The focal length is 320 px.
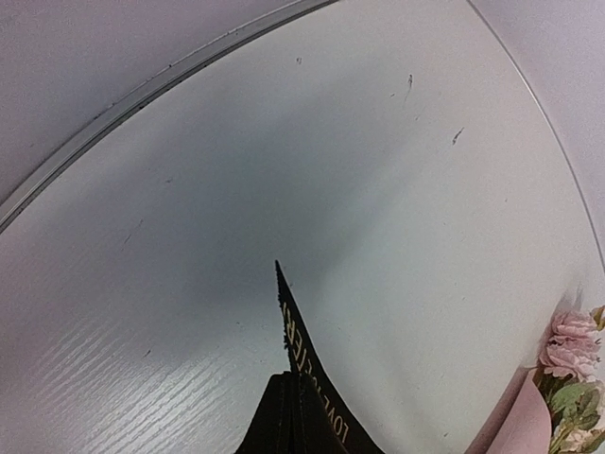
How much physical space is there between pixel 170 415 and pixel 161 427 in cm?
1.0

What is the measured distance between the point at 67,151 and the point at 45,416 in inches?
6.39

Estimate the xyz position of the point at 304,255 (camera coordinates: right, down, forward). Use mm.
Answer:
(6, 21, 191)

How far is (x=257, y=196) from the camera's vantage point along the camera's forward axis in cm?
18.6

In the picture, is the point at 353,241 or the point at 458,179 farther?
the point at 458,179

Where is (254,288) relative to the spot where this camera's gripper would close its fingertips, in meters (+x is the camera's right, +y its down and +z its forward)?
(-0.023, -0.014, 0.086)

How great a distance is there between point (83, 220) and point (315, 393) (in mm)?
152

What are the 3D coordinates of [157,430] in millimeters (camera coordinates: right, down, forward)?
(-81, 124, 151)

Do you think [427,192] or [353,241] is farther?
[427,192]

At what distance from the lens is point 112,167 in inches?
6.35

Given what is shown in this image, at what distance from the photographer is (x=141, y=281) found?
0.526 feet

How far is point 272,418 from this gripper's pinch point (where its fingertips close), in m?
0.028

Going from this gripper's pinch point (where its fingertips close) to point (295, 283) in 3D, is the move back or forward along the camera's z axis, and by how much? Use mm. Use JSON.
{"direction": "forward", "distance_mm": 94}

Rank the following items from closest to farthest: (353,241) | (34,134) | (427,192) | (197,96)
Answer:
(34,134) → (197,96) → (353,241) → (427,192)

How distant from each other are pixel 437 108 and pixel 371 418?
0.247m

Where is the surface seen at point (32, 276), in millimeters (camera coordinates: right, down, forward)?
(-149, 31, 139)

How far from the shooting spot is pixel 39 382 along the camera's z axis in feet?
0.432

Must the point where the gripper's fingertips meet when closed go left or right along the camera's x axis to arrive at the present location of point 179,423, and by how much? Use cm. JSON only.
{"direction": "left", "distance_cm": 6.8}

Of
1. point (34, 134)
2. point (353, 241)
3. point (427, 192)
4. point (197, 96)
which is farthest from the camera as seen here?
point (427, 192)

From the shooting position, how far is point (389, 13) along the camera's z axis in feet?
0.790

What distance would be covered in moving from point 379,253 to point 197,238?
0.381 ft

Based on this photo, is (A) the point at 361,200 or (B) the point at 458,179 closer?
(A) the point at 361,200

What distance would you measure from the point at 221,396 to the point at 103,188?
0.450 feet

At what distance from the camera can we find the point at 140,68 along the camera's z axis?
16.6 centimetres

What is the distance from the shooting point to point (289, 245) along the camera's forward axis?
0.189m

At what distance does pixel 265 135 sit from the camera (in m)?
0.192

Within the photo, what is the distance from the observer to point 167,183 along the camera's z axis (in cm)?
17.1
